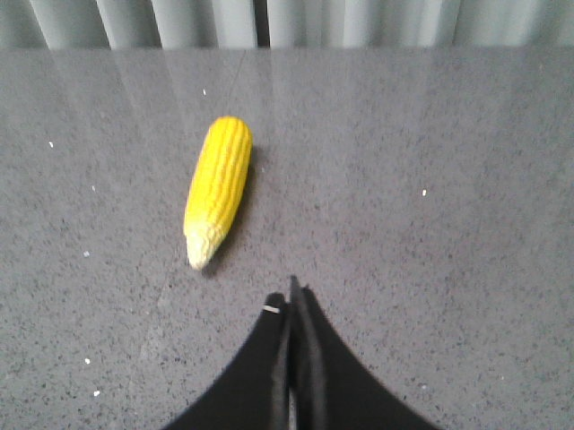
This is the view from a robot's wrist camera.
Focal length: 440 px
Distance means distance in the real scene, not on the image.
distance from the spot at pixel (477, 273) to the spot at pixel (534, 49) is roughly 0.439 metres
The spot at pixel (477, 273) appears at a camera distance of 0.359 metres.
The spot at pixel (463, 275) is at a depth of 0.359 metres.
